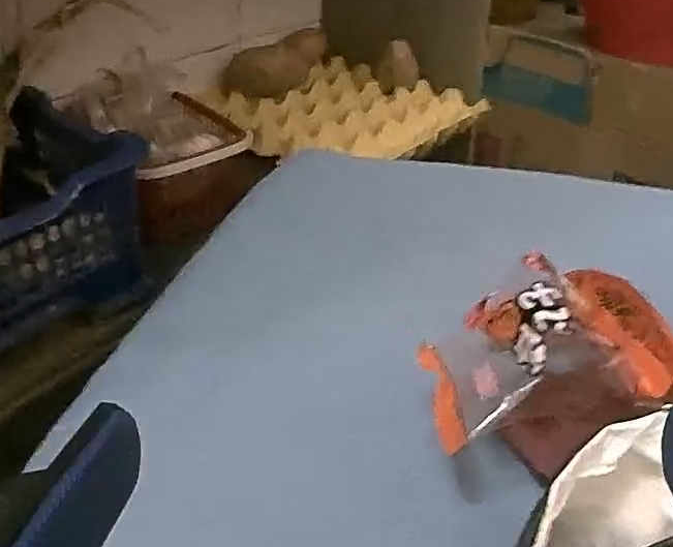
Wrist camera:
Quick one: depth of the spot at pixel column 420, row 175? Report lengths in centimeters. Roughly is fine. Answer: I'd estimate 49 centimeters.
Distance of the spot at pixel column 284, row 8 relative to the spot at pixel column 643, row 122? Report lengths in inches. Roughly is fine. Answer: Roughly 20 inches.
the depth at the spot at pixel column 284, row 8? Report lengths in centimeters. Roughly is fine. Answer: The spot at pixel column 284, row 8 sits about 84 centimeters away.
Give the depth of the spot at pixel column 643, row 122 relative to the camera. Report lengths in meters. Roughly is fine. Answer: 0.69 meters from the camera.
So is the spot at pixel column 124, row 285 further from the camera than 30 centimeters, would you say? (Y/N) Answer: Y
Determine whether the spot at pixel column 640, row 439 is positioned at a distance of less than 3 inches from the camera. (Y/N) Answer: N
